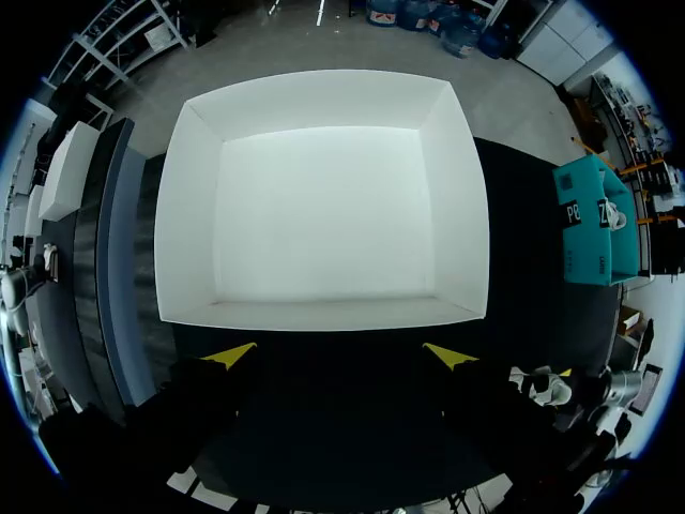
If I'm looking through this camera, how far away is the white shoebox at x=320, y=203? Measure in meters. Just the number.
0.347

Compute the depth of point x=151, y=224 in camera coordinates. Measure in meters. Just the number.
0.347

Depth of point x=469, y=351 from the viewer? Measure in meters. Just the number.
0.349

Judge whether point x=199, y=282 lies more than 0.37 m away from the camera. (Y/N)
N.

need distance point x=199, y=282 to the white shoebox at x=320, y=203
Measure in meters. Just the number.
0.227

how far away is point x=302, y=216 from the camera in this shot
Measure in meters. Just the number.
0.347

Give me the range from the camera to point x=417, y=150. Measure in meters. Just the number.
0.346

